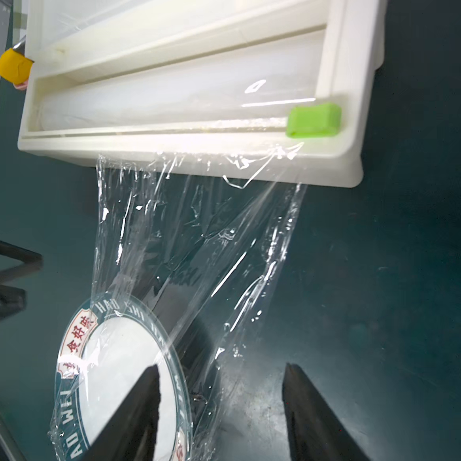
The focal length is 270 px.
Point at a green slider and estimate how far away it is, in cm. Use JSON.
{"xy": [312, 121], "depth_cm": 11.3}
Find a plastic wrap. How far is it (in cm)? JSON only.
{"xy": [191, 241], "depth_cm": 24.8}
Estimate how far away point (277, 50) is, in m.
0.146
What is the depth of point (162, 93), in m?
0.189
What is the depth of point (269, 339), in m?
0.203
